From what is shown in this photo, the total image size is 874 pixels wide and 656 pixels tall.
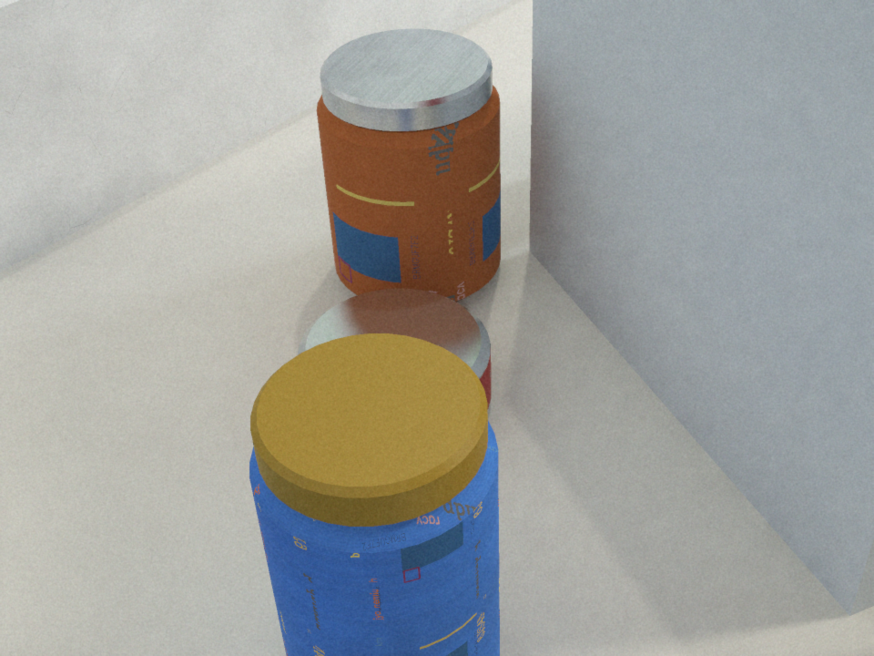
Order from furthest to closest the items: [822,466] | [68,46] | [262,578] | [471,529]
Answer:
[68,46] → [262,578] → [822,466] → [471,529]

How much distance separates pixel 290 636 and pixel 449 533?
7.3cm

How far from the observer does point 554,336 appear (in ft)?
1.798

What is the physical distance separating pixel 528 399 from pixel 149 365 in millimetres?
182

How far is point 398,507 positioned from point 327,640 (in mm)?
60

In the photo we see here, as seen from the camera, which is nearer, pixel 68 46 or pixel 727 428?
pixel 727 428

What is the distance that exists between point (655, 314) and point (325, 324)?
145 mm

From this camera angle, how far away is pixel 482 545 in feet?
1.054

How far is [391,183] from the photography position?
0.516 meters

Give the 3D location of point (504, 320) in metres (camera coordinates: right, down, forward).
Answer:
(0.034, -0.004, 0.560)

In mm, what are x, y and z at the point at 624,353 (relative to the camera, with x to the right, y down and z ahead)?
(88, 12, 532)

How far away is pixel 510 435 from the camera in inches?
19.55

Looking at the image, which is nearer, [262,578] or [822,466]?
[822,466]

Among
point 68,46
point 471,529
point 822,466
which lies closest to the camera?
point 471,529

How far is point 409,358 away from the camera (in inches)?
12.88

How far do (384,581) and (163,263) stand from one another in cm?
34.7

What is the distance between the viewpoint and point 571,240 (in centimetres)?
55.1

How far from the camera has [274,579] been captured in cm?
33.2

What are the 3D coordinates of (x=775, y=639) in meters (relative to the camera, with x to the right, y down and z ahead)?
(0.123, 0.113, 0.410)

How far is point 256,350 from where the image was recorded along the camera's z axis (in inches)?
21.62

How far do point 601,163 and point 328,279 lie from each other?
16.6 cm

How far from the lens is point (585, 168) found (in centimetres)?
51.5

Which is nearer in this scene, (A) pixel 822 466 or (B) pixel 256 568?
(A) pixel 822 466
